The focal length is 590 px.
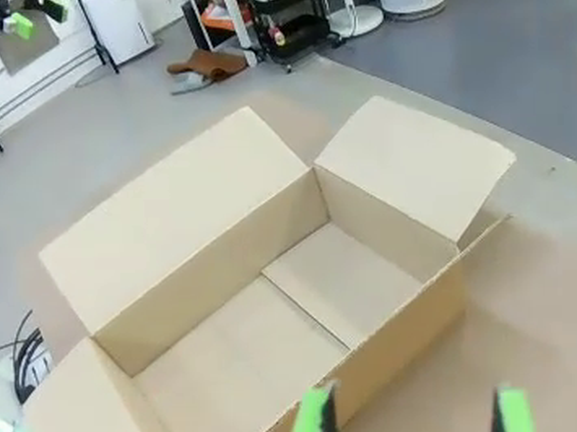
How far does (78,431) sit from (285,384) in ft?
0.77

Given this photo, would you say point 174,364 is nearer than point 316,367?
No

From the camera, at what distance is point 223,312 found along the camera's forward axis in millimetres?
744

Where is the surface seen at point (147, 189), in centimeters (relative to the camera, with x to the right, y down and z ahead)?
(-17.8, -3.5, 71.7)

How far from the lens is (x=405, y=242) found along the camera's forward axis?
0.66 metres

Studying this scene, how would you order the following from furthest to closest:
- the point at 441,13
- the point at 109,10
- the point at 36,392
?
the point at 109,10, the point at 441,13, the point at 36,392

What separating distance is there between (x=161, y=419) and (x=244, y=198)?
0.943 ft

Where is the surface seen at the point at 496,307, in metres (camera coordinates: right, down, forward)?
(0.234, 0.103, 0.620)

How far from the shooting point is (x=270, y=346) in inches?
26.75

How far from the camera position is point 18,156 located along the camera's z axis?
3.43 metres

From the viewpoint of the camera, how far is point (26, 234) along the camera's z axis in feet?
8.90

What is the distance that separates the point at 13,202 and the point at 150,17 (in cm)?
181.1

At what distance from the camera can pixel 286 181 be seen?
739 millimetres

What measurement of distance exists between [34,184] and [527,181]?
253.7 centimetres

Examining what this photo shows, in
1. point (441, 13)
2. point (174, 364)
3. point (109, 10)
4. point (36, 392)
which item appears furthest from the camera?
point (109, 10)

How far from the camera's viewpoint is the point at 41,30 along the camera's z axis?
12.111 ft

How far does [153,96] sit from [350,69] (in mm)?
1200

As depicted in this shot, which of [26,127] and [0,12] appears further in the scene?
[26,127]

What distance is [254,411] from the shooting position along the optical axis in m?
0.62

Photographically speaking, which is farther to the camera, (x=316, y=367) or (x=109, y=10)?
(x=109, y=10)

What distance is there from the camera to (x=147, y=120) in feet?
10.37

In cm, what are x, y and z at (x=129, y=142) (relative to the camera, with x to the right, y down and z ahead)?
(-86.4, -40.1, 304.9)

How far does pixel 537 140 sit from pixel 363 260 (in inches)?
67.04
